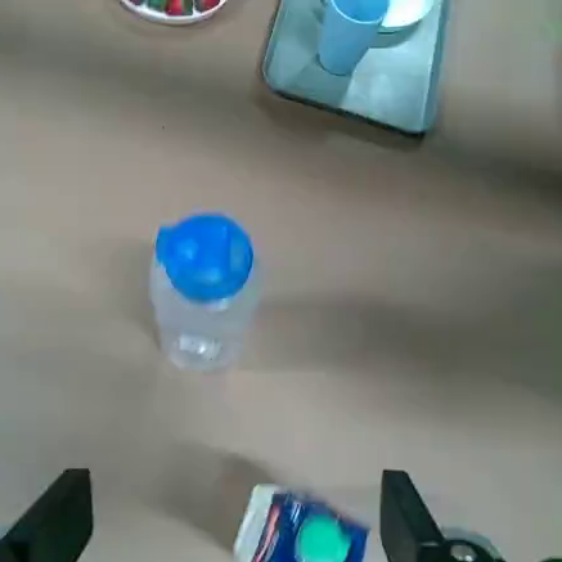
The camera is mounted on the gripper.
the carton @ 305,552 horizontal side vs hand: right
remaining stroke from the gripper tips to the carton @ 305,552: 17.6 cm
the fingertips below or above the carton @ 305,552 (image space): above
